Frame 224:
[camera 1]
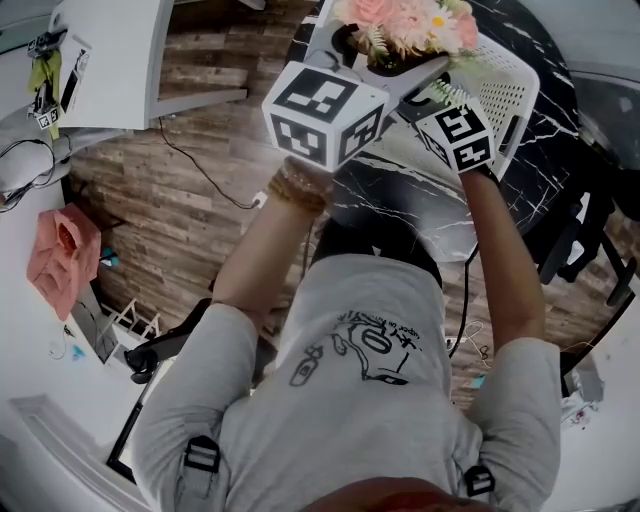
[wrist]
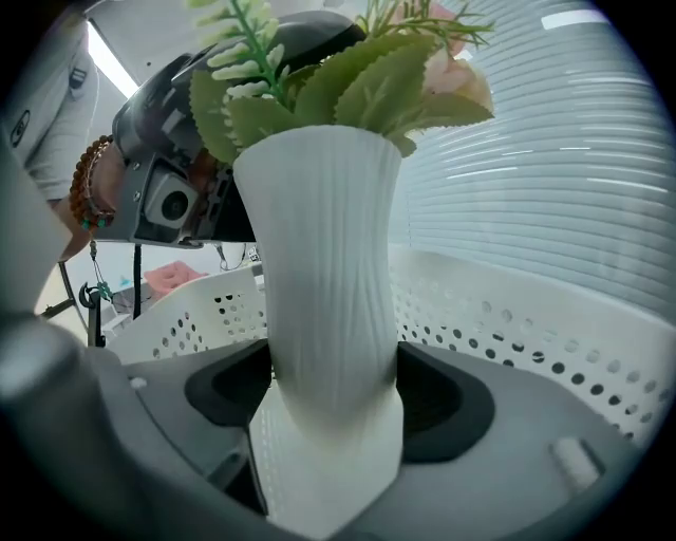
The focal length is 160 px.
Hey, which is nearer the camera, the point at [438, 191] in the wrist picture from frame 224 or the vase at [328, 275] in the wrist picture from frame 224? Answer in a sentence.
The vase at [328, 275] in the wrist picture from frame 224 is the nearer one.
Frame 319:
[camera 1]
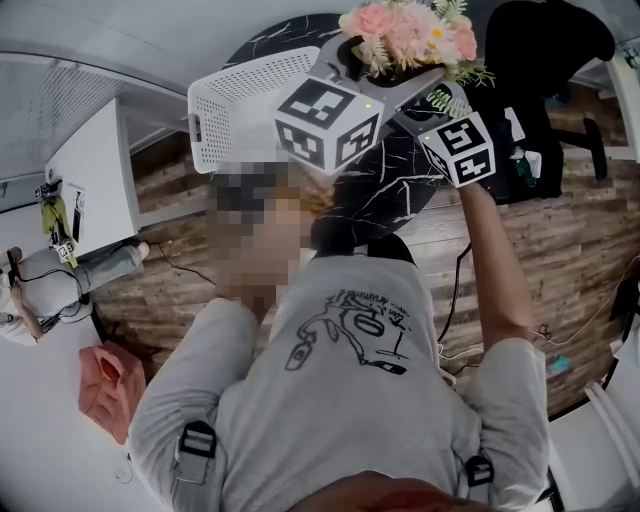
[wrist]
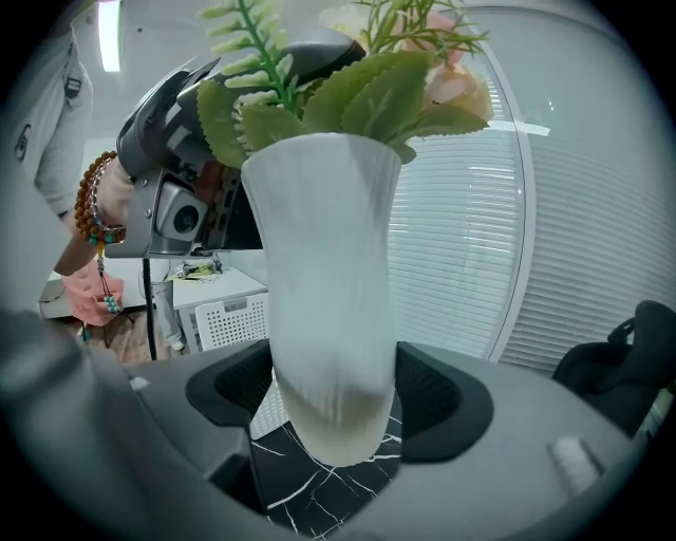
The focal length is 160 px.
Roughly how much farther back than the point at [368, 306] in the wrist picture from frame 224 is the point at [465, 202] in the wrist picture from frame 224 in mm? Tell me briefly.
Something like 247 mm.
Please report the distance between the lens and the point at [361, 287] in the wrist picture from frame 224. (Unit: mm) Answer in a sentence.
It's 60 mm away.
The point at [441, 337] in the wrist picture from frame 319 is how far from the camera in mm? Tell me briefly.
Close to 480 mm.
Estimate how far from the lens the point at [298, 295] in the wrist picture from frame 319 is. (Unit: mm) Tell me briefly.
62 mm or so.
